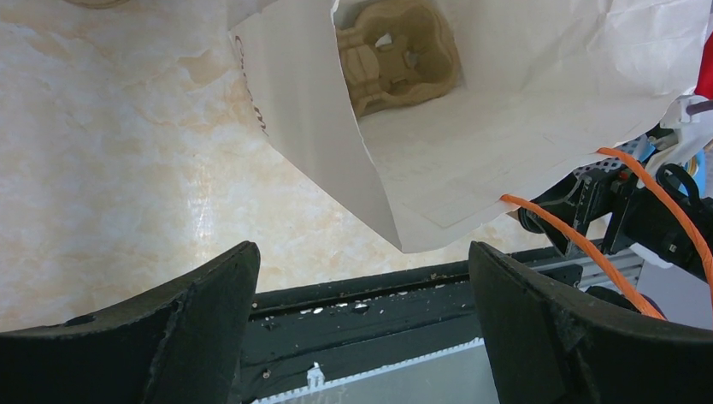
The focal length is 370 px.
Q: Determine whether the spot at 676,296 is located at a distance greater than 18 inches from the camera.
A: Yes.
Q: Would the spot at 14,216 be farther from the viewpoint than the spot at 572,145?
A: Yes.
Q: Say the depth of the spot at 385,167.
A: 10.1 inches or so.
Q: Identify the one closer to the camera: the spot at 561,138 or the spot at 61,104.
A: The spot at 561,138 sits closer.
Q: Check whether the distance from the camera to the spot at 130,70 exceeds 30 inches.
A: No.
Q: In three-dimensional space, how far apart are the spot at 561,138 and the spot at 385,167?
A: I'd say 4.5 inches.
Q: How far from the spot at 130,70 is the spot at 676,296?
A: Best guess: 38.5 inches.
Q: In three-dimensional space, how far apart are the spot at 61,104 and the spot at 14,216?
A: Around 4.1 inches, point to point.
